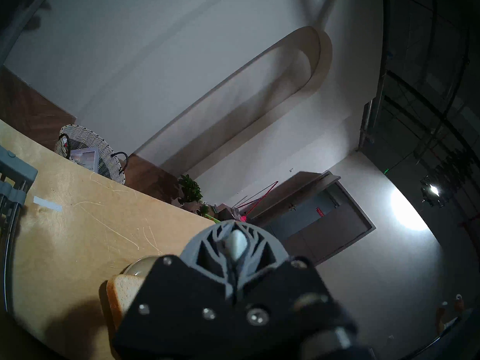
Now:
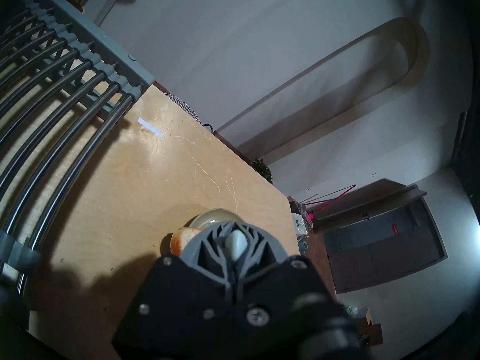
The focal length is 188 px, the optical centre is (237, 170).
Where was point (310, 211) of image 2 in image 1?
[243, 213]
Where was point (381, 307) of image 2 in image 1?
[328, 285]
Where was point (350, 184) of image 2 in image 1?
[273, 182]
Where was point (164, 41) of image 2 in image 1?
[66, 64]
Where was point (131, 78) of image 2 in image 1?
[15, 177]
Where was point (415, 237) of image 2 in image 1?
[339, 216]
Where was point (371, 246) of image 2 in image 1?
[302, 232]
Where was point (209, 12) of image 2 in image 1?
[112, 31]
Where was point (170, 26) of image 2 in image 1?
[72, 48]
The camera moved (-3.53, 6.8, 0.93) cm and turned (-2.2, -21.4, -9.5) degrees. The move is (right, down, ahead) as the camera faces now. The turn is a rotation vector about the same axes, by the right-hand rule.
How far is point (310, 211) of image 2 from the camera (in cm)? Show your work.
Same point in image 1: (243, 213)
Lens distortion: small
With the camera's turn undone = (243, 213) rotated by (2.2, 21.4, 9.5) degrees = (309, 215)
Shift in y = 215 − 211 = 4 px, too small to triangulate
Depth by eye ≈ 373.6 cm
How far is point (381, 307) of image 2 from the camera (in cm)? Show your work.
Same point in image 1: (328, 285)
Lens distortion: too large to triangulate
Depth by eye ≈ 263.3 cm
